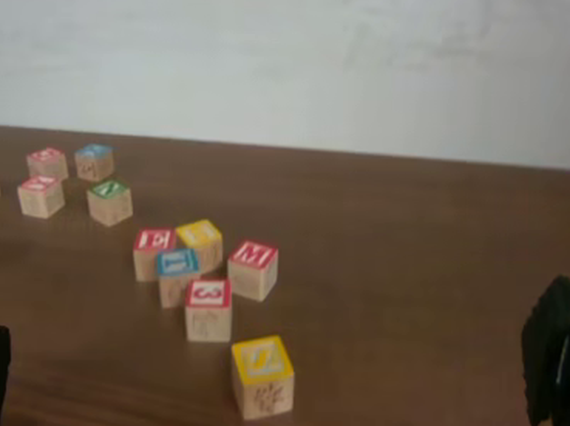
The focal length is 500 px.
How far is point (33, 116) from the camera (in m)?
0.704
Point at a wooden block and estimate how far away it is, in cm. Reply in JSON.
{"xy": [263, 372], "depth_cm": 28.5}
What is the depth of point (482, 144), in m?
0.602
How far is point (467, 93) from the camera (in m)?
0.579
